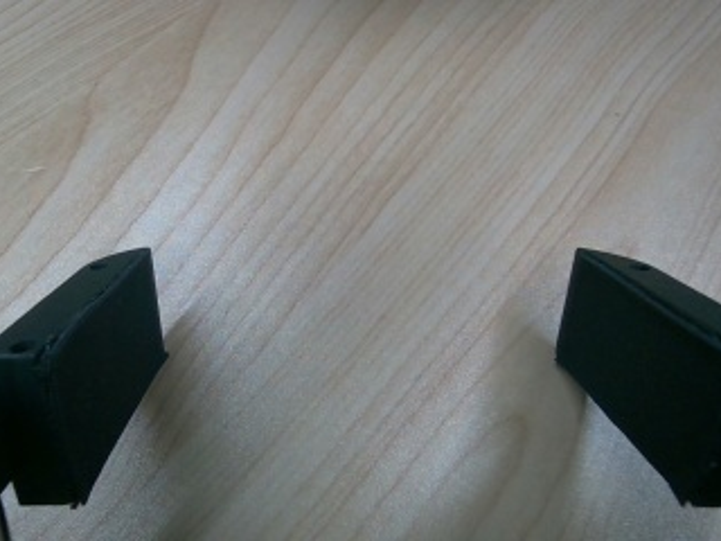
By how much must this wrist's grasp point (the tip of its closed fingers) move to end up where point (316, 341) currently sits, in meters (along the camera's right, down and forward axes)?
(-0.009, 0.007, -0.011)

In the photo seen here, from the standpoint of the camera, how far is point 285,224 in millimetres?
114

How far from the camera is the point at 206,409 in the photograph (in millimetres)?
95

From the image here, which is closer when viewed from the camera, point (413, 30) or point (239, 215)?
point (239, 215)

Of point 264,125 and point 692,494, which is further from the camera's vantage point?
point 264,125

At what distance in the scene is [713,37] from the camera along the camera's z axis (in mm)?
152

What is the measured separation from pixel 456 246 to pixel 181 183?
0.222ft

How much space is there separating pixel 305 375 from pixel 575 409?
55 mm

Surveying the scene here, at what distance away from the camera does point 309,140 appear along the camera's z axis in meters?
0.12

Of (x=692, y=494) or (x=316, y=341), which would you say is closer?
(x=692, y=494)

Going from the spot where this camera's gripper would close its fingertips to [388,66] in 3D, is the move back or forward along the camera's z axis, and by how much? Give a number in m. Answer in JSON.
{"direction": "forward", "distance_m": 0.024}

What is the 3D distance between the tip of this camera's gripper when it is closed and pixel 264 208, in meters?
0.03

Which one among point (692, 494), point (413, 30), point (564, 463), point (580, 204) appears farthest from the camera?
point (413, 30)

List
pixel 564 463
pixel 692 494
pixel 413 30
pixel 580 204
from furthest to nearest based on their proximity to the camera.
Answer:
1. pixel 413 30
2. pixel 580 204
3. pixel 564 463
4. pixel 692 494

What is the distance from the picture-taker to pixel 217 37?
0.14m

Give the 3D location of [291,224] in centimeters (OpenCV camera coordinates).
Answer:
(-1.6, -1.1, 11.4)

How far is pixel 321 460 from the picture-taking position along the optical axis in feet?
0.30

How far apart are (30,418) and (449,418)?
72mm

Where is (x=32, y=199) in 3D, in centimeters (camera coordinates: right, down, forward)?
(-8.0, -1.7, 11.2)

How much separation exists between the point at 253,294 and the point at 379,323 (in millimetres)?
28

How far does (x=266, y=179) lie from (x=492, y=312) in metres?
0.06

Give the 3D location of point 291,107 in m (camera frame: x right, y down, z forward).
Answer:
(-0.019, -0.044, 0.129)

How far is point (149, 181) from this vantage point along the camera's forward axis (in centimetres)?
11.6

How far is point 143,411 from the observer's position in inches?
3.69

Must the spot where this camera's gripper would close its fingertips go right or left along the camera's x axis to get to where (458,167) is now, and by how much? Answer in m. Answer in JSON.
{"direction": "right", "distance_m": 0.024}

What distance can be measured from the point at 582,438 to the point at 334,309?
0.181ft

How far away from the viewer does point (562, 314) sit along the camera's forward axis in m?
0.11
